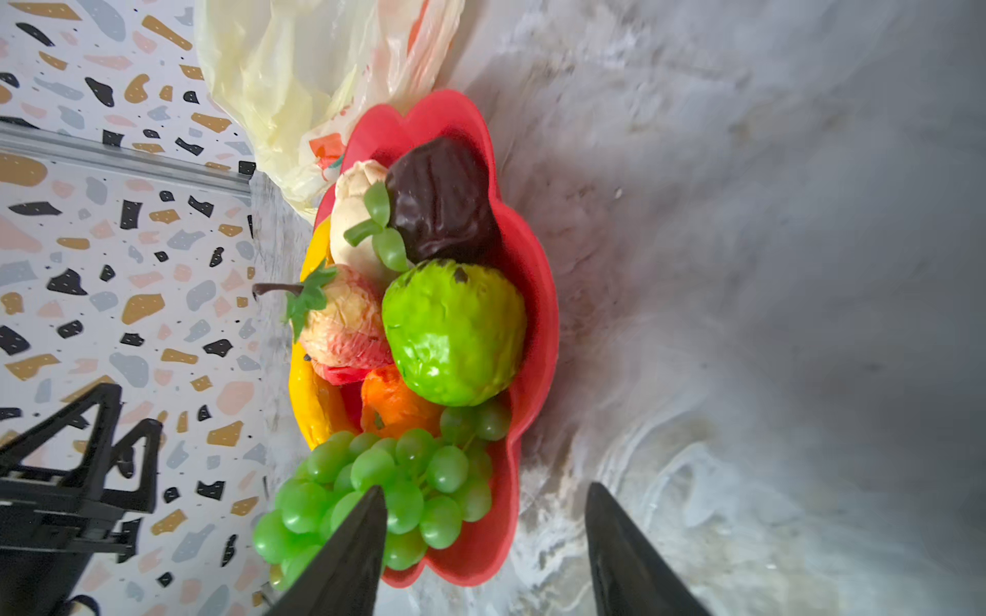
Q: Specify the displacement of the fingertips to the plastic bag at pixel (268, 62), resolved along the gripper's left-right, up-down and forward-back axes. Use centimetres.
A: About 19.1 cm left, 13.0 cm up and 29.1 cm forward.
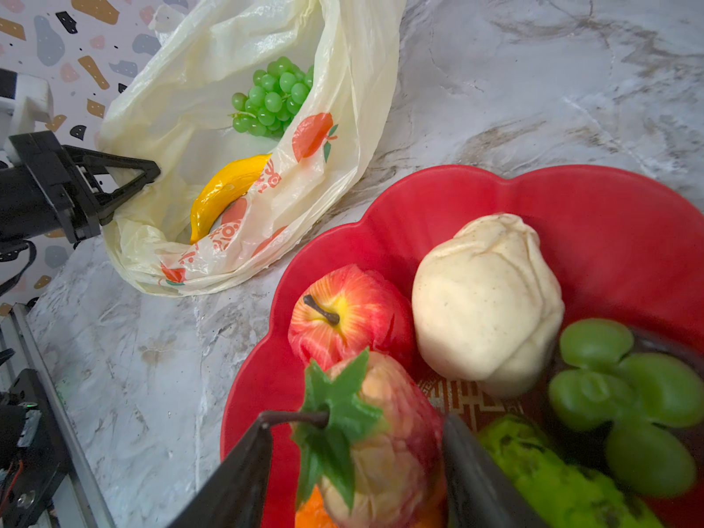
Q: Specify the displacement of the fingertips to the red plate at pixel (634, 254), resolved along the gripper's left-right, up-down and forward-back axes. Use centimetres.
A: About 12.5 cm right, 3.1 cm up and 6.0 cm forward.
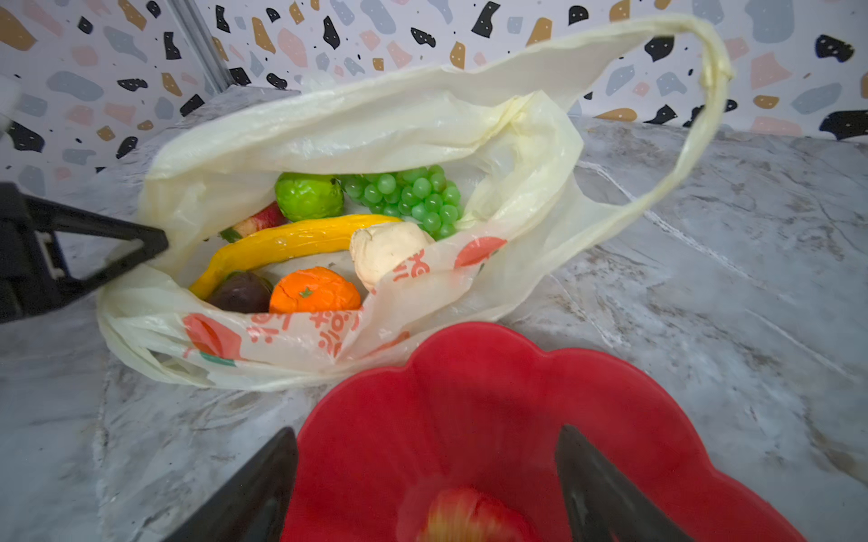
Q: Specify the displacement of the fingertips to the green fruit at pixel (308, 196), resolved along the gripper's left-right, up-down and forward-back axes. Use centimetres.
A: About 12.1 cm left, 1.3 cm up and 23.9 cm forward.
